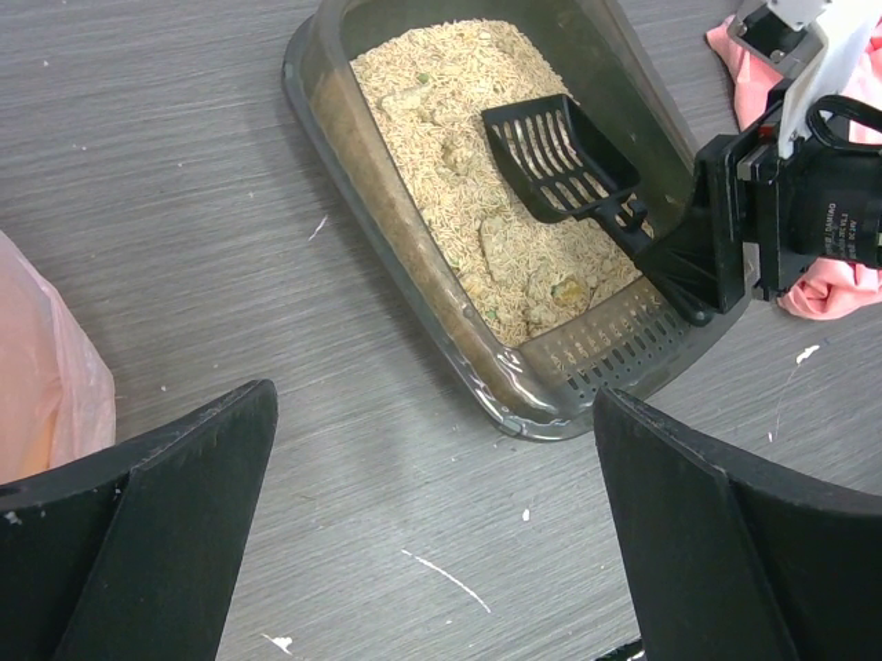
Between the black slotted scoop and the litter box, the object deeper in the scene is the black slotted scoop.
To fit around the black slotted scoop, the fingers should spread 114 millimetres.
